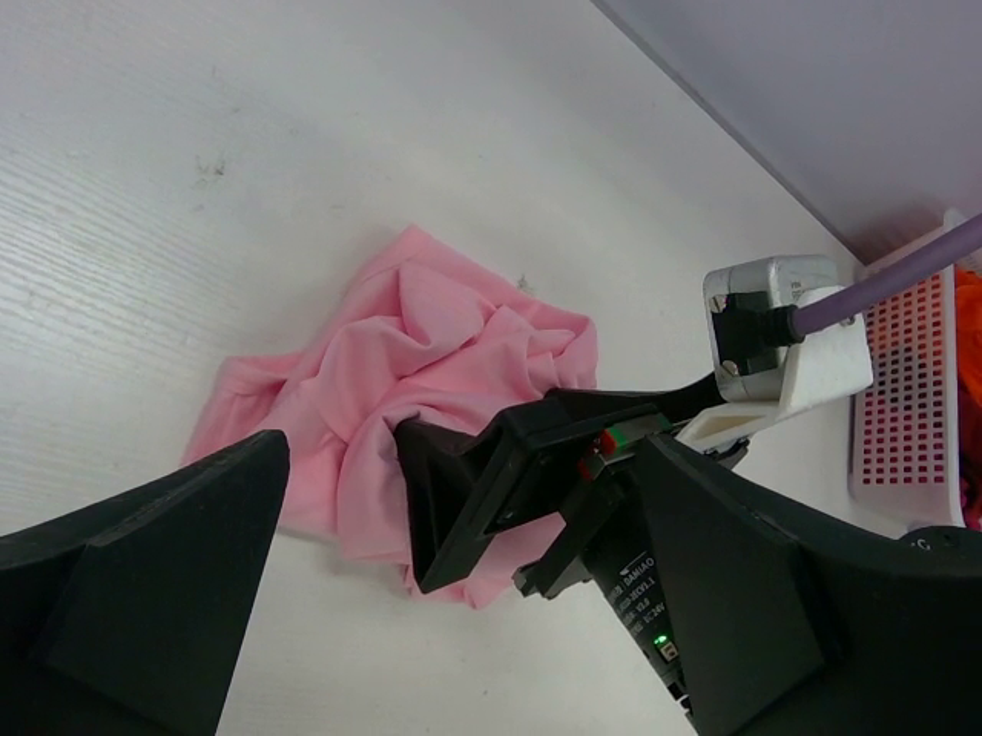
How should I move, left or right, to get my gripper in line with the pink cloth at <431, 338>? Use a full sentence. Compared with the jaws, the pink cloth at <431, 338> is off to the left.
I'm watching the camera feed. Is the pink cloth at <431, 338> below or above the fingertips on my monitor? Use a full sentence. In the image, the pink cloth at <431, 338> is above the fingertips.
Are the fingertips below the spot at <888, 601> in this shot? No.
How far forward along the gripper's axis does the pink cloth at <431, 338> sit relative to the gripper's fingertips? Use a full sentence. Only counting the approach direction, the pink cloth at <431, 338> is forward of the fingertip plane by 12.7 cm.
